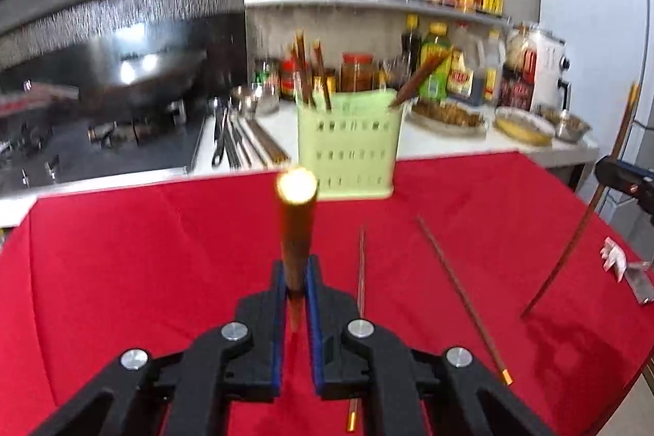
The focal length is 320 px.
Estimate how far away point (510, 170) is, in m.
0.512
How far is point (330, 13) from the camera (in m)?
0.785
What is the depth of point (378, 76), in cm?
86.7
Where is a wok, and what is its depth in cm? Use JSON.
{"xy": [156, 79], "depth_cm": 51.3}
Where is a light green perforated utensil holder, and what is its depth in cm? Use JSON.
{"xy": [348, 144], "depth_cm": 40.7}
